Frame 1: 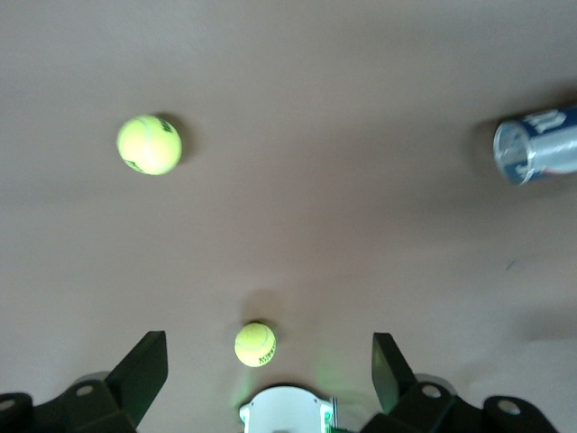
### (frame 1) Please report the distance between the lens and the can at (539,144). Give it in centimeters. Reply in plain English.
From where the picture was taken, the can at (539,144) is about 38.6 cm away.

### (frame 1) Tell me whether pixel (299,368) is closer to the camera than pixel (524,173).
no

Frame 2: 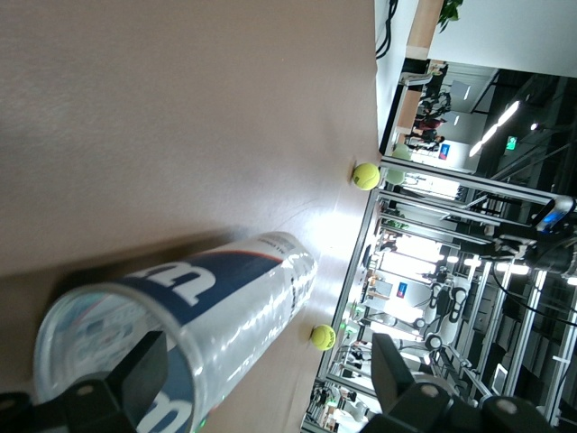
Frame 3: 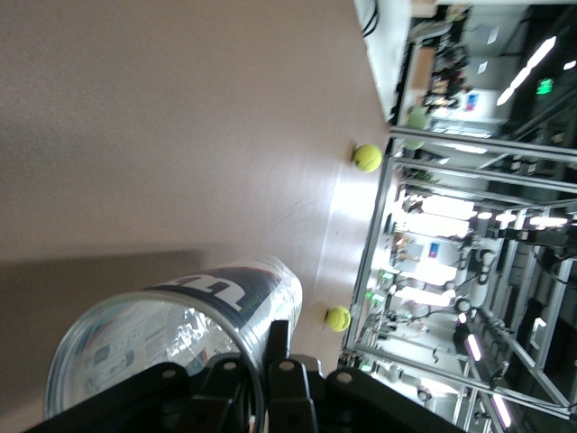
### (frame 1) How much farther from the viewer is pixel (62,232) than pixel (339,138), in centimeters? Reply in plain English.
From the viewpoint, pixel (62,232) is farther than pixel (339,138) by approximately 7.1 cm.

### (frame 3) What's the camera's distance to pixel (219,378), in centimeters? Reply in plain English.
The camera sees pixel (219,378) at a depth of 11.2 cm.

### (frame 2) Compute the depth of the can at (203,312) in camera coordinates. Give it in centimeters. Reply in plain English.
The scene depth at the can at (203,312) is 15.7 cm.

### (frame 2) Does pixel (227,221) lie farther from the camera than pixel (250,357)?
yes

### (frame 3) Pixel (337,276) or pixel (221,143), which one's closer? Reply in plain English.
Of pixel (221,143) and pixel (337,276), the lower depth value goes to pixel (221,143).

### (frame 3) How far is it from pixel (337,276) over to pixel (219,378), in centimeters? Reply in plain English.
The Euclidean distance from pixel (337,276) to pixel (219,378) measures 97.5 cm.

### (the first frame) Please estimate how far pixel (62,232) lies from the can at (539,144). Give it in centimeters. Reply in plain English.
Pixel (62,232) and the can at (539,144) are 63.5 cm apart.

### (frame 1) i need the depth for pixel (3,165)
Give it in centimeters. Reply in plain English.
Measured from the camera, pixel (3,165) is 45.9 cm away.

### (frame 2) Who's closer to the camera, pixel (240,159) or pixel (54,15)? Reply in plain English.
Checking pixel (240,159) against pixel (54,15), the one with less depth is pixel (54,15).

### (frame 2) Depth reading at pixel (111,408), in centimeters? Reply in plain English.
In camera coordinates, pixel (111,408) has a depth of 9.7 cm.

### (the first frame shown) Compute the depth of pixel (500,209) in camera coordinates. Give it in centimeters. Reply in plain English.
Relative to the camera, pixel (500,209) sits at a depth of 48.9 cm.

